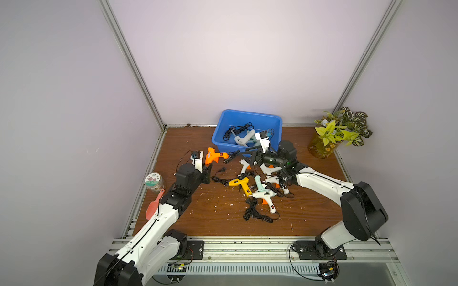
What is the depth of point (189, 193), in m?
0.639
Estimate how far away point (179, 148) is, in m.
1.143
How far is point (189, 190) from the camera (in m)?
0.637
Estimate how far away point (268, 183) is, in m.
0.935
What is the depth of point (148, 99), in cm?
106.4
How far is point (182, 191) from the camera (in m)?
0.615
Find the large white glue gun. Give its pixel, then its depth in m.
(243, 141), 1.110 m
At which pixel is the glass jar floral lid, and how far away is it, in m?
(154, 181), 0.881 m
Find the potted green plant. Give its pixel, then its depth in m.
(335, 129), 0.952 m
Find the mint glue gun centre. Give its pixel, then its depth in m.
(260, 187), 0.913 m
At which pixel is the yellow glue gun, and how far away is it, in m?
(243, 181), 0.941 m
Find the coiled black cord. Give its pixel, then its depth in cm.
(252, 201), 87.0 cm
